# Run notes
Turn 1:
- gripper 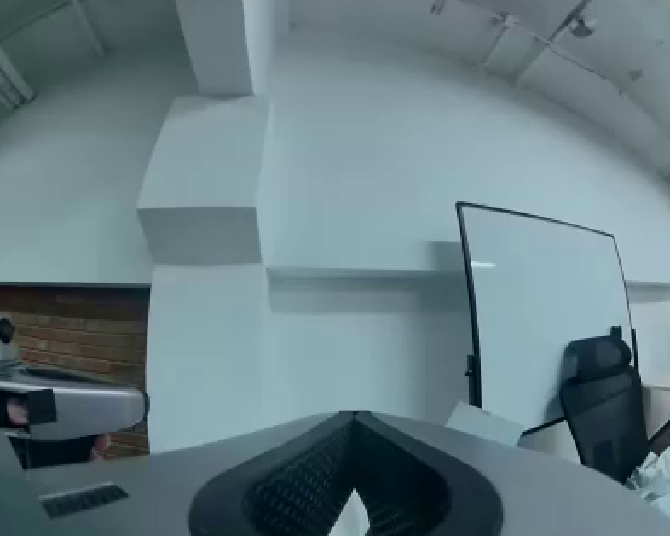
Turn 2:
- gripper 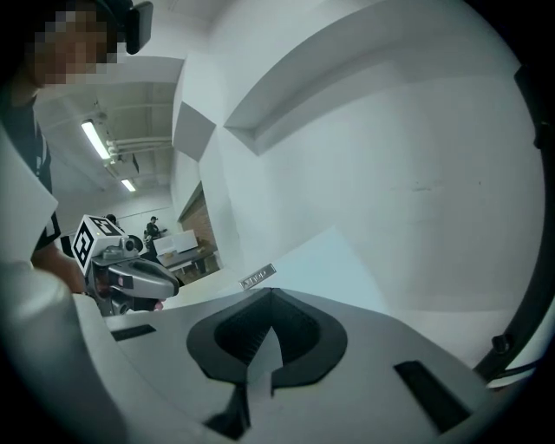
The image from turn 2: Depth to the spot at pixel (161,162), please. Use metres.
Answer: 2.524 m.
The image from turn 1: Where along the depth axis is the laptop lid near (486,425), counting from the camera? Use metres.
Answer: 0.597 m.
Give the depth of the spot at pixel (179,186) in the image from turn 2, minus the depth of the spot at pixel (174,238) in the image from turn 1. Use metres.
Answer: 1.107 m.
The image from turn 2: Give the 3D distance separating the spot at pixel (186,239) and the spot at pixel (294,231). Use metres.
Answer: 1.581 m.
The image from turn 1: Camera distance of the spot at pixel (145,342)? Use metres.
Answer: 0.910 m.
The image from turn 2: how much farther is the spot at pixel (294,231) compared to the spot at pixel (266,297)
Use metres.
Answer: 0.471 m.
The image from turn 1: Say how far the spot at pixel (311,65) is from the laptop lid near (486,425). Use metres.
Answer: 1.819 m.
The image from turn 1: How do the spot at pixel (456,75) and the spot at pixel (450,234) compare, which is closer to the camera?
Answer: The spot at pixel (450,234).
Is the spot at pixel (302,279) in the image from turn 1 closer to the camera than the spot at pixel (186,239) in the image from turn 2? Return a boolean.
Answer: True
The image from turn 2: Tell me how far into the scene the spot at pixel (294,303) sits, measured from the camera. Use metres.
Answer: 0.080 m.
